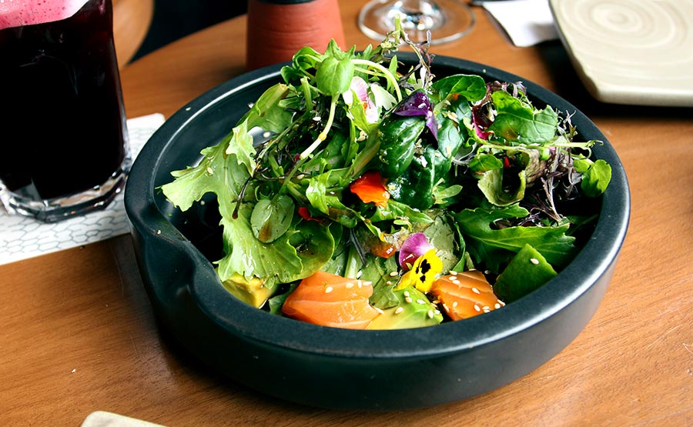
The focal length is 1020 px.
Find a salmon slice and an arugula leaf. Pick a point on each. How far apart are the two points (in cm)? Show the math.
Salmon slice: pixel (332, 301), depth: about 44.2 cm
Arugula leaf: pixel (511, 237), depth: about 46.5 cm
Difference in the image plane: about 8.6 cm
Depth difference = 46.5 - 44.2 = 2.3 cm
Distance = sqrt(difference in the image plane^2 + depth difference^2) = sqrt(8.6^2 + 2.3^2) = 8.9 cm
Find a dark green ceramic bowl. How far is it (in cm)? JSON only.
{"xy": [329, 348], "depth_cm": 39.7}
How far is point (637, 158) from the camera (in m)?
0.594
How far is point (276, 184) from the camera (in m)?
0.473
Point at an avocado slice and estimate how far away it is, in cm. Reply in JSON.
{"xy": [408, 311], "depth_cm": 43.9}
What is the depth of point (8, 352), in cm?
48.1
